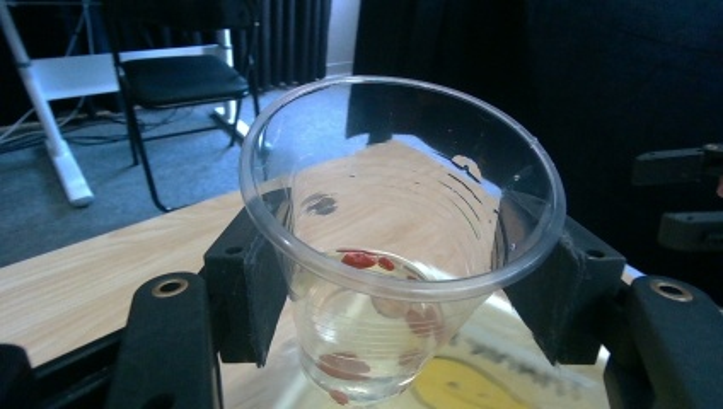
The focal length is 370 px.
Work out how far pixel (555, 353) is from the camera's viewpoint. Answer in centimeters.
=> 8.1 centimeters
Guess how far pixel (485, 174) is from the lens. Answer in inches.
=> 4.4 inches
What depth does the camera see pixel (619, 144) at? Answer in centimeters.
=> 112.2 centimeters
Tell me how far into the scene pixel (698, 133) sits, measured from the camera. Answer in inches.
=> 38.7 inches
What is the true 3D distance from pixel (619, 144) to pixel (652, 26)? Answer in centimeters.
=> 32.4 centimeters
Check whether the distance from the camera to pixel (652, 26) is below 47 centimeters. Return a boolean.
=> false
